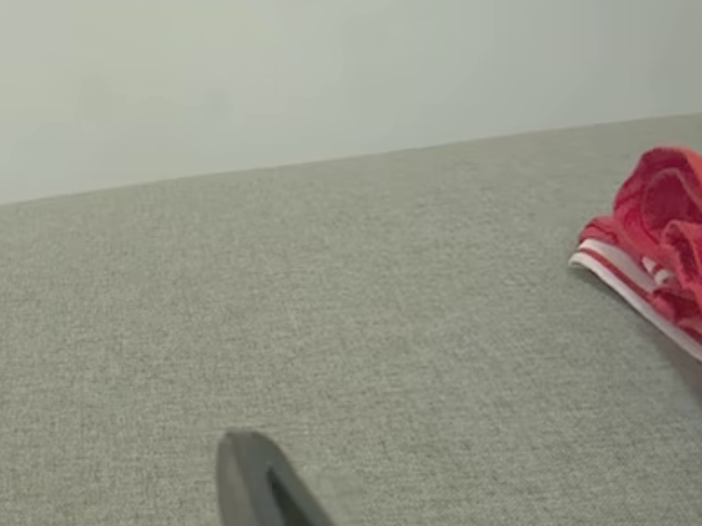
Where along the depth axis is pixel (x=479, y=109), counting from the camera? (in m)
0.680
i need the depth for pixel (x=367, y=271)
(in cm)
35.0
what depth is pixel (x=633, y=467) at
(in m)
0.256
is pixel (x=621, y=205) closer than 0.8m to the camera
Yep.
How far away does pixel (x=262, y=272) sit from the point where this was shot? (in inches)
13.7
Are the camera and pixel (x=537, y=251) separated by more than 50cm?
Nope.
